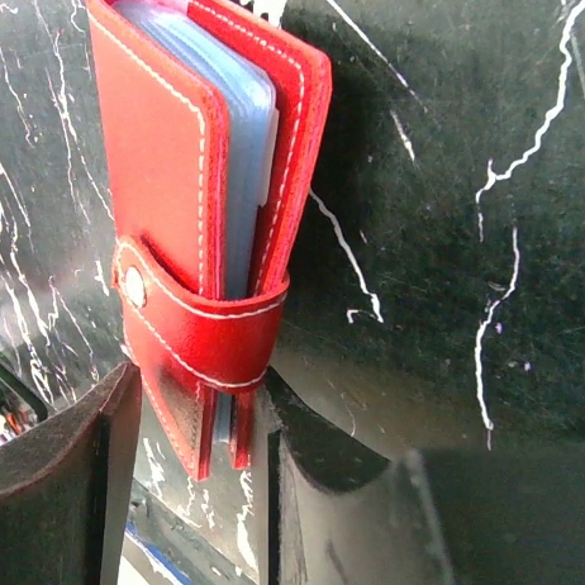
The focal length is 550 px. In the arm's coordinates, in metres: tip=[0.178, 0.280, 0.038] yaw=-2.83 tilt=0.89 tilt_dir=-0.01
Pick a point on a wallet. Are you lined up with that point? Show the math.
Wallet: at (199, 336)
Spot straight below the gripper: (192, 374)
Gap right in the image ≈ 0.021 m
Gap up in the image ≈ 0.033 m
Image right, in the arm's axes = (cos(yaw), sin(yaw)) = (cos(-2.83), sin(-2.83)) = (-0.952, -0.307)
Image up, in the arm's axes = (-sin(yaw), cos(yaw)) = (0.307, -0.952)
Move = gap right · image right + gap up · image up = 0.021 · (-0.952, -0.307) + 0.033 · (0.307, -0.952) = (-0.010, -0.038) m
Target = tip + move = (0.178, 0.280) + (-0.010, -0.038) = (0.168, 0.242) m
Length of the move = √((-0.010)² + (-0.038)²) = 0.039 m
Lined up (within 0.02 m)? 0.039 ≥ 0.02, so no
